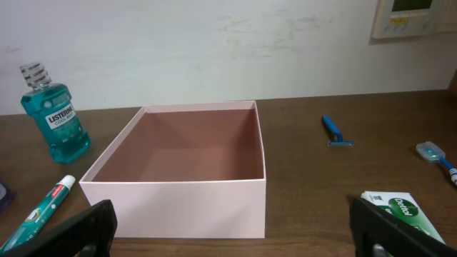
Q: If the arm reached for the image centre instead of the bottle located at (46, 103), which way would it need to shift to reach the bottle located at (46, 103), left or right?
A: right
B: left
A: B
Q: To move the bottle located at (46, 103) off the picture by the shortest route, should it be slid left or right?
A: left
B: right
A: A
